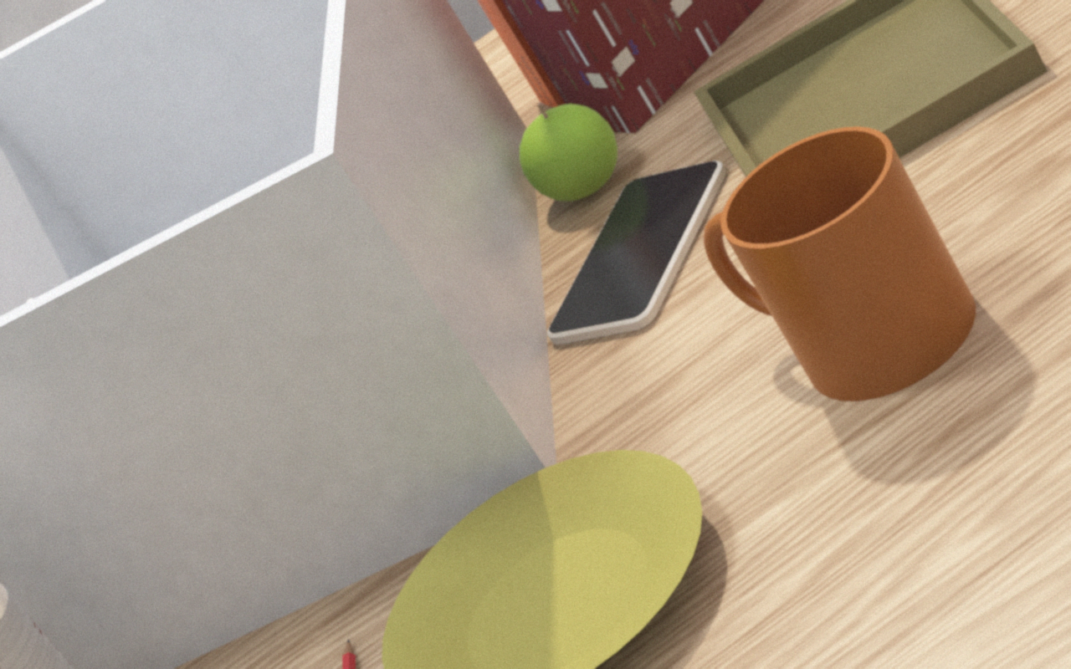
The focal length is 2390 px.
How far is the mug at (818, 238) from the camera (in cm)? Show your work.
Physical size ≈ 13.1 cm
Opposite edges: (774, 154), (900, 390)
Apparent size = √((900 - 774)² + (390 - 154)²) = 268 px
Depth = focal length × physical size / apparent size = 2390 × 13.1 / 268 = 116.8 cm
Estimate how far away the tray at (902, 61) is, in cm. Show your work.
Physical size ≈ 16.8 cm
Opposite edges: (735, 159), (995, 7)
Apparent size = √((995 - 735)² + (159 - 7)²) = 301 px
Depth = focal length × physical size / apparent size = 2390 × 16.8 / 301 = 133.4 cm
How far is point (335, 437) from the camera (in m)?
1.199
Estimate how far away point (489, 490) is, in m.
1.219
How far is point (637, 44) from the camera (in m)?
1.479
